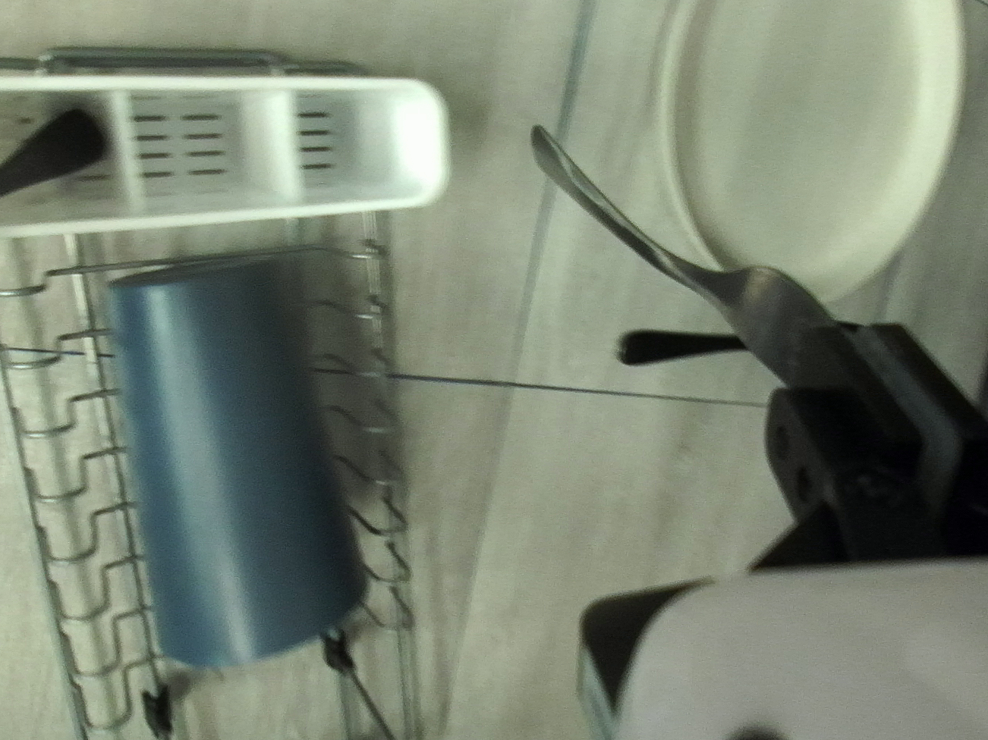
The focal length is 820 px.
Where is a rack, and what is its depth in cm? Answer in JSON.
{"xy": [49, 507], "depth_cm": 36.5}
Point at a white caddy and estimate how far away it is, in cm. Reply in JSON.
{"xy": [259, 208], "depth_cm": 28.5}
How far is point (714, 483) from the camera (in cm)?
57.2
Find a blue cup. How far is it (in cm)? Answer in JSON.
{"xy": [234, 478], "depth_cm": 30.8}
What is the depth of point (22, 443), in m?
0.35
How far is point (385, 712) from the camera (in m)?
0.48
